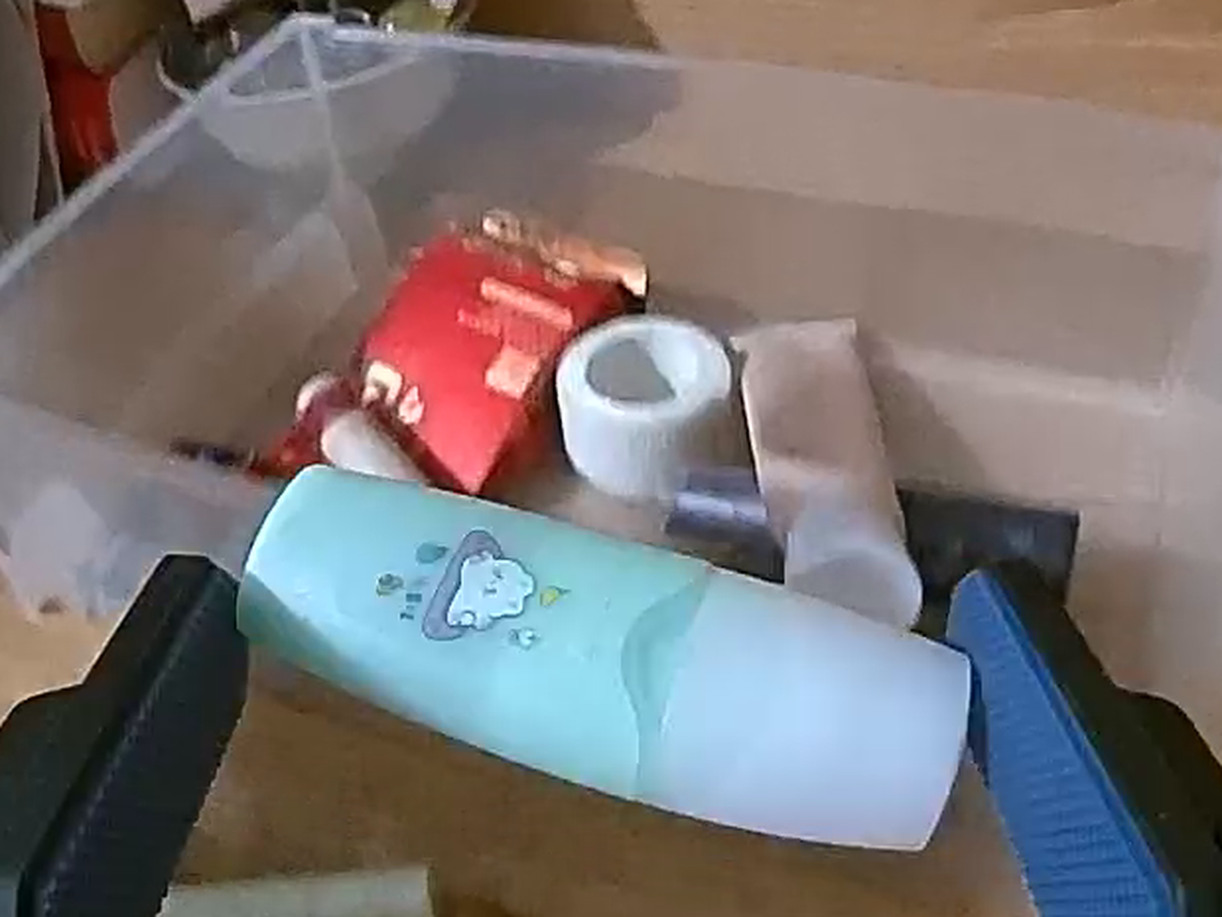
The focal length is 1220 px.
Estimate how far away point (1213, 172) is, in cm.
25.2
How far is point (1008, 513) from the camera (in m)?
0.226
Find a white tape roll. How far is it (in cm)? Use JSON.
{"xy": [637, 383], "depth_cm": 28.6}
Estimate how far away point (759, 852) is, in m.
0.207
